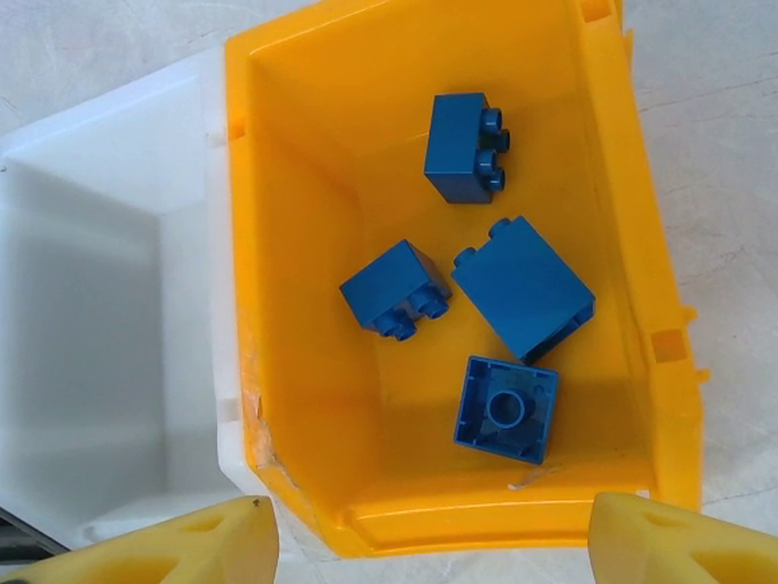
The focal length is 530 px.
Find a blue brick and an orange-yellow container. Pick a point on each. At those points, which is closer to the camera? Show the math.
Blue brick: at (531, 298), depth ~ 17.2 cm
Orange-yellow container: at (350, 408), depth ~ 19.4 cm
Comparison: 17.2 < 19.4
Closer to the camera: blue brick
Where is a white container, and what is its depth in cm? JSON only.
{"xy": [121, 361], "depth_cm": 24.4}
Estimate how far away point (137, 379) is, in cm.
25.0
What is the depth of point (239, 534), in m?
0.077
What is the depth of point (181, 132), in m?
0.207
